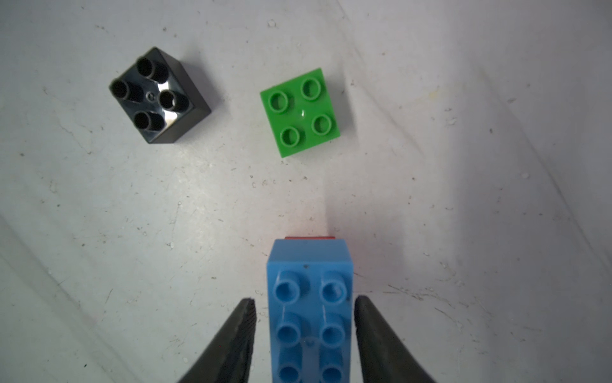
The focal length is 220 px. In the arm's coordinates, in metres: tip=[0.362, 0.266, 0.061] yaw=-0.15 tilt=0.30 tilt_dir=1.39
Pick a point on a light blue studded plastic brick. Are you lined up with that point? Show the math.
Light blue studded plastic brick: at (309, 262)
Going straight down, the gripper lands at: (303, 310)
Gap right in the picture ~ 0.002 m
Gap up in the picture ~ 0.025 m
Picture right, in the arm's axes = (cos(yaw), sin(yaw)) = (cos(-0.15), sin(-0.15)) = (0.989, -0.149)
Picture up, in the arm's axes = (-sin(yaw), cos(yaw)) = (0.149, 0.989)
Move = gap right * picture right + gap up * picture up = 0.002 * (0.989, -0.149) + 0.025 * (0.149, 0.989) = (0.006, 0.024) m
New position = tip + move = (0.362, 0.266) + (0.006, 0.024) = (0.368, 0.290) m
Distance to move = sqrt(0.006**2 + 0.024**2) = 0.025 m
Lined up (within 0.02 m)? 0.025 >= 0.02, so no
